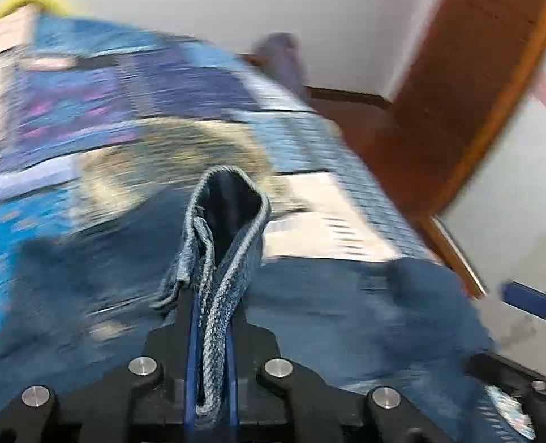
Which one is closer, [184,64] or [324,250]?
[324,250]

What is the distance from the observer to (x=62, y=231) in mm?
298

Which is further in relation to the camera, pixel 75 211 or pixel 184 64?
pixel 184 64

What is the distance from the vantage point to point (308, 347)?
0.966ft

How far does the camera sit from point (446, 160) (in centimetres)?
189.6

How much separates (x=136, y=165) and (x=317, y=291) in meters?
0.23

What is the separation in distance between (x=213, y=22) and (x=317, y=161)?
123.7 cm

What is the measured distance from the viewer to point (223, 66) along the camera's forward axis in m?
0.61

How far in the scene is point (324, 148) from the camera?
532mm

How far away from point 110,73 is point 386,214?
19.99 inches

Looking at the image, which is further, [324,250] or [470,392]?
[324,250]

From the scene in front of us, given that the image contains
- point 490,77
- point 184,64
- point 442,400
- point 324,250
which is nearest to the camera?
point 442,400

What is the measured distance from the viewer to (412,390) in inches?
10.92

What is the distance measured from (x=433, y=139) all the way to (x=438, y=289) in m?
1.92

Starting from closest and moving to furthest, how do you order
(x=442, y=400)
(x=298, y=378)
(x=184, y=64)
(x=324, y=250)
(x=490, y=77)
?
(x=298, y=378), (x=442, y=400), (x=324, y=250), (x=184, y=64), (x=490, y=77)

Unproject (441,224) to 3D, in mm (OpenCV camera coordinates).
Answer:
(743, 17, 1404)

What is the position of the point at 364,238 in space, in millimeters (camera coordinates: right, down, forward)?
(110, 20, 405)

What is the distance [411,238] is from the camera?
0.46 m

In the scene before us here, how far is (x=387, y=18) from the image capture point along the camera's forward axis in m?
1.77

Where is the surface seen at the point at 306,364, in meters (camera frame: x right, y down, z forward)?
(0.032, 0.122, 0.281)

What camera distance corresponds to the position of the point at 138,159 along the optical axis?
35.3 centimetres

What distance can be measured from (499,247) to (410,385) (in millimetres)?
1170

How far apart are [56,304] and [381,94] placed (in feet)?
8.04
